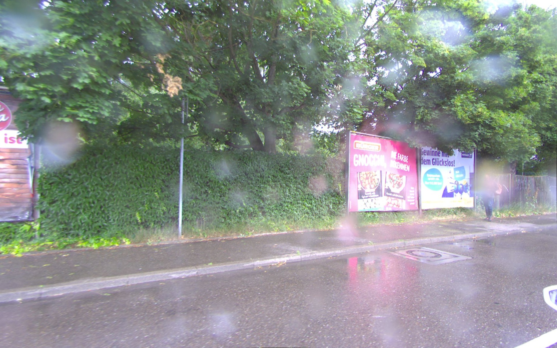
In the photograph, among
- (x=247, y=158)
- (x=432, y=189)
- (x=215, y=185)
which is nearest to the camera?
(x=215, y=185)

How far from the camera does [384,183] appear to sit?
1067 cm

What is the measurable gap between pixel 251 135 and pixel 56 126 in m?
5.59

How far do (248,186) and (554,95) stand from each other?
504 inches

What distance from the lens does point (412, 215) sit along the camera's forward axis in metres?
10.7

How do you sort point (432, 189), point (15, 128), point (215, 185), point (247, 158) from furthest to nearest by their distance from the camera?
1. point (432, 189)
2. point (247, 158)
3. point (215, 185)
4. point (15, 128)

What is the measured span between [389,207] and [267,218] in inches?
203

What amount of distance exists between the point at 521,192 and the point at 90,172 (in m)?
18.6

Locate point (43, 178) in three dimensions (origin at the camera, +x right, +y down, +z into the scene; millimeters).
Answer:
(-4910, 52, 5910)

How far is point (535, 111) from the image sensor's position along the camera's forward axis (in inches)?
494

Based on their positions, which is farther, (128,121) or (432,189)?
(432,189)

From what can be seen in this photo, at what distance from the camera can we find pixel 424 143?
10326 millimetres

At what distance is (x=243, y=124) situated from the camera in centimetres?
763

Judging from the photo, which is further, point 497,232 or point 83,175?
point 497,232

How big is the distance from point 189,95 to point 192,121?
3.66m

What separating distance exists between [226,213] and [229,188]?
2.21 ft

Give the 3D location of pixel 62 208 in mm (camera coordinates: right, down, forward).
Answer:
(-4609, 667, 6035)

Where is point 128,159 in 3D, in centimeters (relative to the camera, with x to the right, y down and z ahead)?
(-351, -38, 662)

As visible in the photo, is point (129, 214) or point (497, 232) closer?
point (129, 214)

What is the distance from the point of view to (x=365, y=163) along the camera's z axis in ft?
33.4

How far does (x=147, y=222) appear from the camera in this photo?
685 centimetres

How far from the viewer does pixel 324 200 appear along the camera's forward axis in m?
9.30

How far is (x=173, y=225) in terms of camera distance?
718 cm
